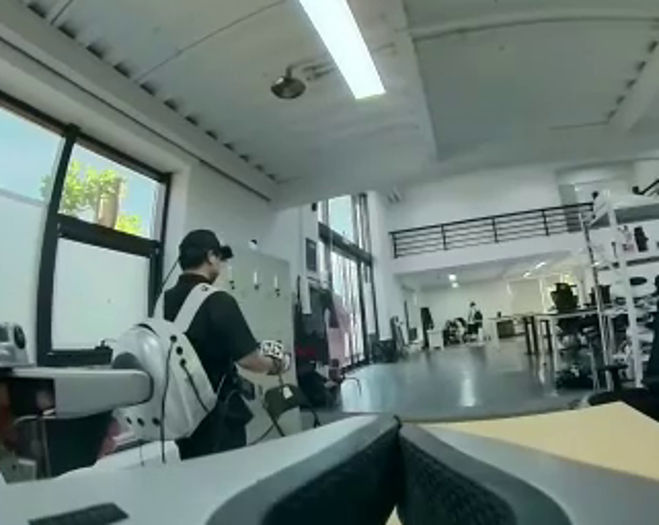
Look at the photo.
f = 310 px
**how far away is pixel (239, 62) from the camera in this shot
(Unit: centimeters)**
188.1

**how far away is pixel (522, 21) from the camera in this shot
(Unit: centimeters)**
138.2

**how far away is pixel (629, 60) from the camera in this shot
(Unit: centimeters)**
139.2

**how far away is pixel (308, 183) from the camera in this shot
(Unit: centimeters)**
343.8

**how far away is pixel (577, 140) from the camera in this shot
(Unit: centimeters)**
230.8

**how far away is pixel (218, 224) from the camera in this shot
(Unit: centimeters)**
285.0

